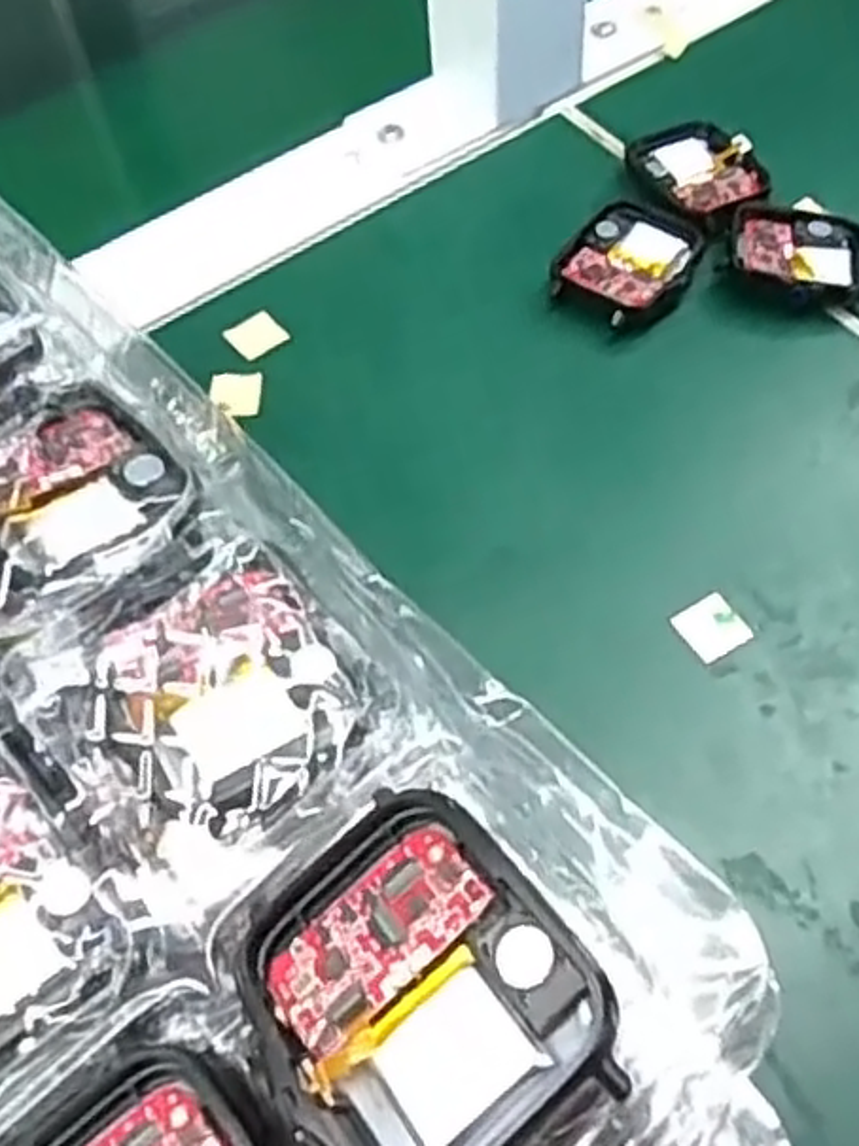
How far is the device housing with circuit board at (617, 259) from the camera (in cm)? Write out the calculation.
Edges: (572, 238), (683, 293)
True size ≈ 3.9 cm
Size in pixels = √((683 - 572)² + (293 - 238)²) = 124 px
Focal length ≈ 1120 px
Depth = focal length · true size / size in pixels = 1120 · 3.9 / 124 = 35.2 cm
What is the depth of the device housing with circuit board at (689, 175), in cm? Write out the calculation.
Edges: (647, 198), (750, 140)
True size ≈ 3.9 cm
Size in pixels = √((750 - 647)² + (198 - 140)²) = 118 px
Depth = focal length · true size / size in pixels = 1120 · 3.9 / 118 = 37.0 cm
